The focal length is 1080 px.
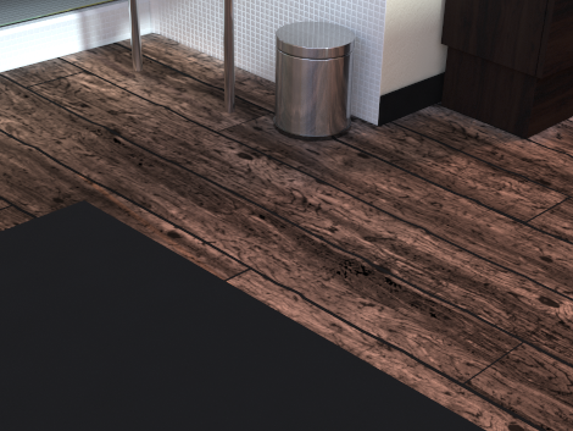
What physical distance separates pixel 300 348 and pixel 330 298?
1.48 metres

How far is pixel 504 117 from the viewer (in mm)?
3116

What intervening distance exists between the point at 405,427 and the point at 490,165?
7.22 feet

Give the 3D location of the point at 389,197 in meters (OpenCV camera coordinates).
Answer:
(0.26, -0.05, 2.76)

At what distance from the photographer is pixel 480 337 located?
2.23 meters

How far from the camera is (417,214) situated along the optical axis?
2.68 meters

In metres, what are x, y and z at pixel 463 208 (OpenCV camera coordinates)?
(0.45, -0.02, 2.71)

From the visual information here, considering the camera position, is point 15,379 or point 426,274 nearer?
point 15,379

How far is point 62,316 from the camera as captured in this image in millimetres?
920

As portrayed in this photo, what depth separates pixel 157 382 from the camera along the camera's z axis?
2.77 ft

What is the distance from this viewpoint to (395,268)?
2463 mm

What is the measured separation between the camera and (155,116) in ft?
10.4

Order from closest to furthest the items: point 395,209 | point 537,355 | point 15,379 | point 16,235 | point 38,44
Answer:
1. point 15,379
2. point 16,235
3. point 537,355
4. point 395,209
5. point 38,44

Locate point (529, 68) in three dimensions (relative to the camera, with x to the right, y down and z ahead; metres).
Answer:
(0.68, -0.41, 2.96)

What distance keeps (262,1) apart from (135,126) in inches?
22.2

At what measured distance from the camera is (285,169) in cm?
289

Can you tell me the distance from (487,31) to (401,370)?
1262 mm

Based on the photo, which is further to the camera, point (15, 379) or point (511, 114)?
point (511, 114)

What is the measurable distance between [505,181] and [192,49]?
127cm

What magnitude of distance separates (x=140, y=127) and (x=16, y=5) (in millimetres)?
634

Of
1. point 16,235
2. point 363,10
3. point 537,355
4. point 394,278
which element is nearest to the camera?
point 16,235

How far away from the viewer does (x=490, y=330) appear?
226cm

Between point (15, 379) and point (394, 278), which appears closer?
point (15, 379)
